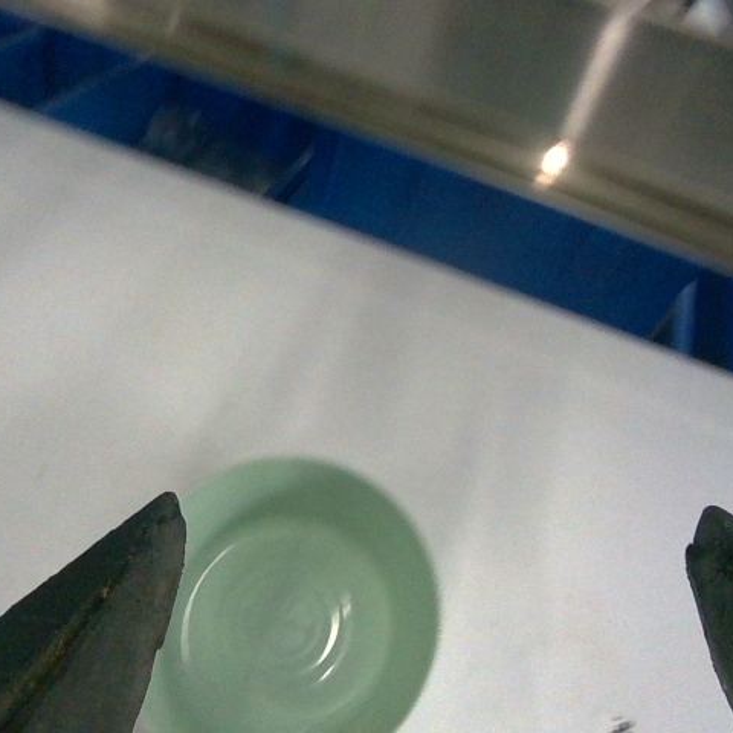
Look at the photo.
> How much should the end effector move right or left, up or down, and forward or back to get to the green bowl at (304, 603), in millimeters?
Left by 47 millimeters; down by 160 millimeters; forward by 114 millimeters
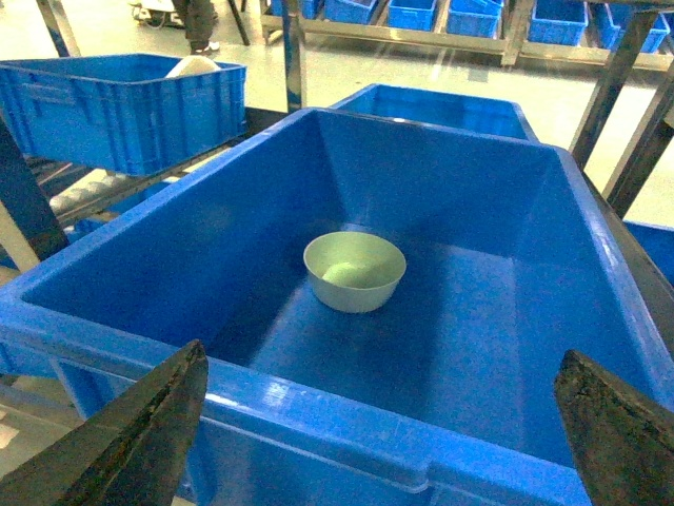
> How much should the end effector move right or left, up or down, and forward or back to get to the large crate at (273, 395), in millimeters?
Left by 40 millimeters; down by 68 millimeters; forward by 49 millimeters
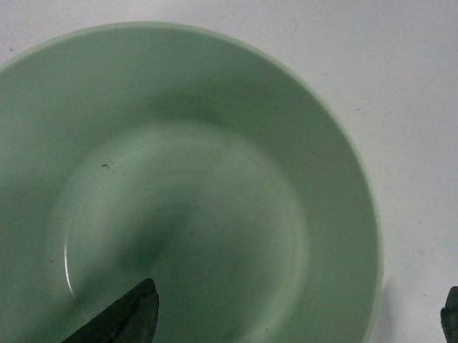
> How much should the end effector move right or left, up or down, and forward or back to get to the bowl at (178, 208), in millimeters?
Left by 44 millimeters; up by 7 millimeters; forward by 37 millimeters
